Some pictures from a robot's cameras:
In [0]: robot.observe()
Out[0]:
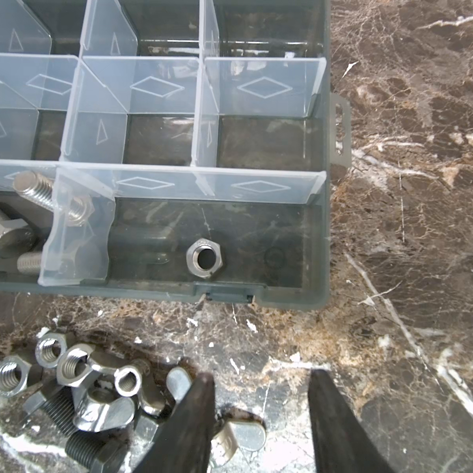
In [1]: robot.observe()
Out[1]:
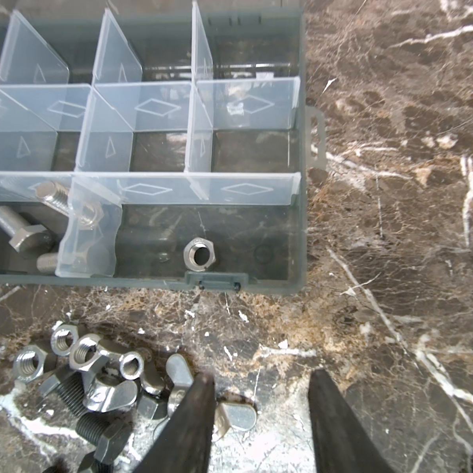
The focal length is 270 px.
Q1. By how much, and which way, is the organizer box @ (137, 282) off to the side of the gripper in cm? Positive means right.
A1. -7.5

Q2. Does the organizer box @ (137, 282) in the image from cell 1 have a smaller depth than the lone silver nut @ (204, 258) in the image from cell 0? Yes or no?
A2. yes

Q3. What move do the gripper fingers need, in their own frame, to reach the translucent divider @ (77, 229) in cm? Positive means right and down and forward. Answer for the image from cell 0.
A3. [-10.9, -1.9, 8.2]

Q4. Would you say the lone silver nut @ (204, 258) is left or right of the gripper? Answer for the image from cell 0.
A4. left

